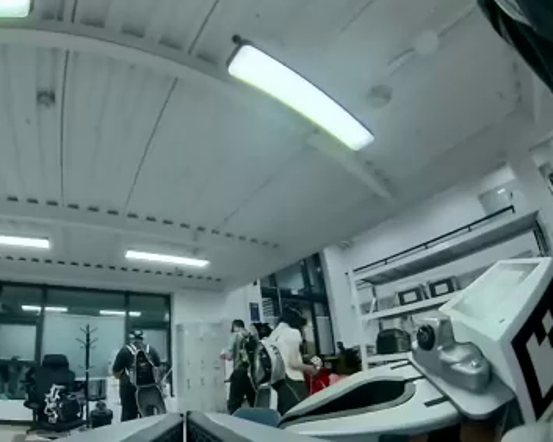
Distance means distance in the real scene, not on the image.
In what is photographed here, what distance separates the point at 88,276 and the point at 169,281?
5.473 feet

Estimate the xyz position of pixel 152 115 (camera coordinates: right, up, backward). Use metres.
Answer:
(-0.896, 0.899, -1.743)

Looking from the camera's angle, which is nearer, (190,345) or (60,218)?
(60,218)

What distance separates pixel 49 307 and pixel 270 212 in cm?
408.1

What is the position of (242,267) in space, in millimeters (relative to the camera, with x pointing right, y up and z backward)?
(-625, -859, -4482)

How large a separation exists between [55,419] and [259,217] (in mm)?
3502

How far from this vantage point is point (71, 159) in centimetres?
171.8

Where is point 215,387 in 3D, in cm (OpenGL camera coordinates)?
(-89.7, -290.1, -341.0)

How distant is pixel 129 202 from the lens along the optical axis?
2440 millimetres

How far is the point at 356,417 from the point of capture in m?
0.109

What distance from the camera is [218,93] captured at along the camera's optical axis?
70.07 inches

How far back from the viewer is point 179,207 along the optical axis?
2.756 m

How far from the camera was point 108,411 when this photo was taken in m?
0.482

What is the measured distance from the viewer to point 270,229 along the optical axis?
11.970 feet

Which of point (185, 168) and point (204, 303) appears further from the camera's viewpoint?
point (204, 303)

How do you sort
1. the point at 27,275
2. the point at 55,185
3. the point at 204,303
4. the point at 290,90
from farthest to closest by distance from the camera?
the point at 204,303 > the point at 27,275 > the point at 55,185 > the point at 290,90

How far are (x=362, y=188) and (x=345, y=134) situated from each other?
1.398m

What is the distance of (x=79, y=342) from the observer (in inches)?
104.72

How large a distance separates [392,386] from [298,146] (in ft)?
7.913

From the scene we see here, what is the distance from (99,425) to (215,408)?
3748mm

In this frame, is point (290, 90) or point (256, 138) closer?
point (290, 90)

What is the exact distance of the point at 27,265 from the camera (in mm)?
2618

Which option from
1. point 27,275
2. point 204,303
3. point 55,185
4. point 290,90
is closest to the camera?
point 290,90
